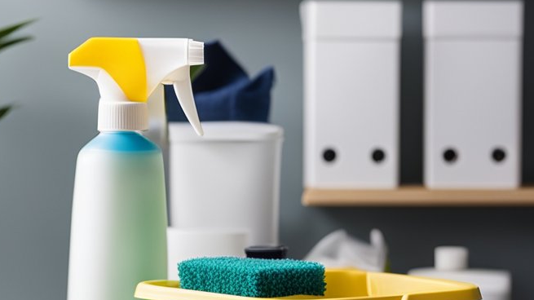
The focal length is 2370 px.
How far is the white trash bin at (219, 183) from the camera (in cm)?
262.4
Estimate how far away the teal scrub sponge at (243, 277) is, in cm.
194.0
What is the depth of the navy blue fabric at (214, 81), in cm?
270.0
